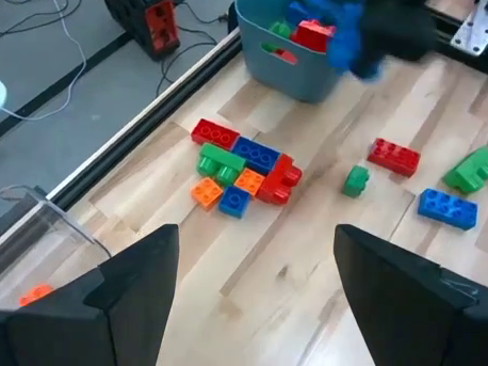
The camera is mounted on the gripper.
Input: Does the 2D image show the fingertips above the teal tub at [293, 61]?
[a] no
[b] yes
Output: a
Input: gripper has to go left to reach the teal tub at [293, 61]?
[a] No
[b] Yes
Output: a
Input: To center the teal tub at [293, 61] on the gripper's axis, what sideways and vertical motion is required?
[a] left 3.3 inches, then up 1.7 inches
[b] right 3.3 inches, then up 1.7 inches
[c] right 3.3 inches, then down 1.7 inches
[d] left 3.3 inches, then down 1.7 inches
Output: b
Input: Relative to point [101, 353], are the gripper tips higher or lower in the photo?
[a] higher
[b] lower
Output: a
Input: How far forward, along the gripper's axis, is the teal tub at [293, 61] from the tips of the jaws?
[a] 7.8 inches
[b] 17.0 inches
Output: b
